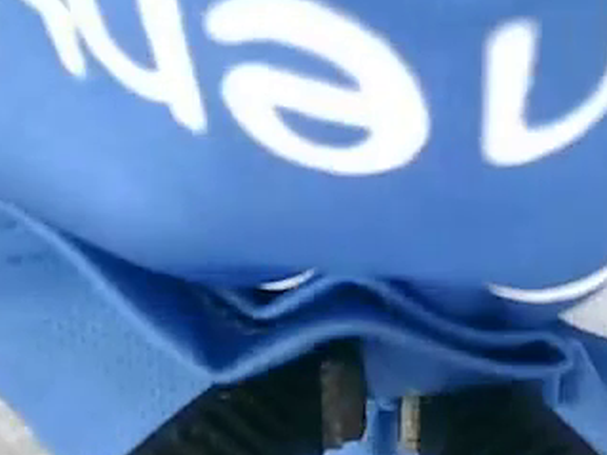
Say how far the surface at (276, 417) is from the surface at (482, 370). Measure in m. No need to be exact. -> 0.03 m.
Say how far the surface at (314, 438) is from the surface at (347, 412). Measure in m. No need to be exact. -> 0.01 m.
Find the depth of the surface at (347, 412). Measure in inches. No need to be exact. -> 5 in.
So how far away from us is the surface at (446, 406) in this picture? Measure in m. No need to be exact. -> 0.11 m.
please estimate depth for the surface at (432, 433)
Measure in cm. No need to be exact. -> 11 cm.
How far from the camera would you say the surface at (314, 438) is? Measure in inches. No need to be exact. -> 4 in.
